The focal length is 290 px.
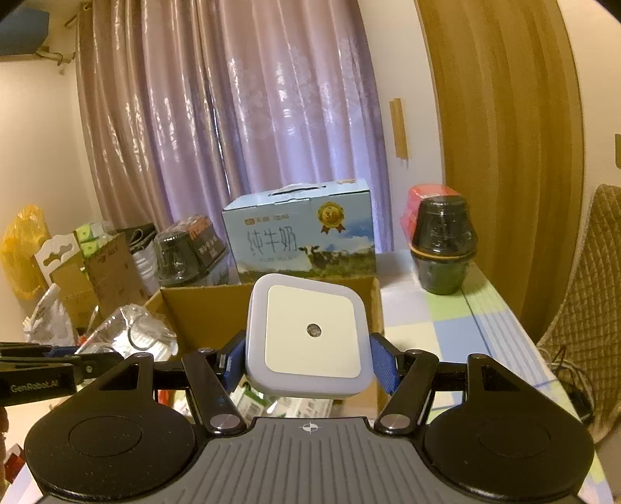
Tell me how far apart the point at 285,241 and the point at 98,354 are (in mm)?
400

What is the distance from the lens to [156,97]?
4.134ft

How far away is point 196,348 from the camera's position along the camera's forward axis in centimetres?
47.1

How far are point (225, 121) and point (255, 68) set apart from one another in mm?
332

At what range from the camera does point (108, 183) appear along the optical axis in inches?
61.13

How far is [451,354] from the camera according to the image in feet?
1.224

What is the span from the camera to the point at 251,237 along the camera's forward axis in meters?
0.538

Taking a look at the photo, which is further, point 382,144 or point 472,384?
point 382,144

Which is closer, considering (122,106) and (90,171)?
(122,106)

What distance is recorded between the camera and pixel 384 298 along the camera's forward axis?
21.02 inches

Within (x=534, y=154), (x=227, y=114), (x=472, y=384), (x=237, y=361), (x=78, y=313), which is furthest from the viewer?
(x=227, y=114)

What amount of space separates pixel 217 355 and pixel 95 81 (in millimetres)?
2190

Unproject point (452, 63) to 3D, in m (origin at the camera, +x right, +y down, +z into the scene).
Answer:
(0.329, -0.468, 0.483)

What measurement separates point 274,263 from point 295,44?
4.096ft

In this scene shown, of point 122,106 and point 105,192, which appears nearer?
point 122,106

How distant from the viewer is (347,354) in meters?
0.115

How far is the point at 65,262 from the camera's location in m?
1.023

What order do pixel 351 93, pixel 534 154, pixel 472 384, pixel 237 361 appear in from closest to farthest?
pixel 472 384 < pixel 237 361 < pixel 534 154 < pixel 351 93

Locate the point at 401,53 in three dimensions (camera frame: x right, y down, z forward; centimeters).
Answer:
(27.3, -63.4, 65.5)

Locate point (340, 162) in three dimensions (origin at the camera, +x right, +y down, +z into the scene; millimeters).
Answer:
(155, -526, 1382)

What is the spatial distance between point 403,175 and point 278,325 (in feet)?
3.456

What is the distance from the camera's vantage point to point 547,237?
25.11 inches

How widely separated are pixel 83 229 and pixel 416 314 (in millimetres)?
1544
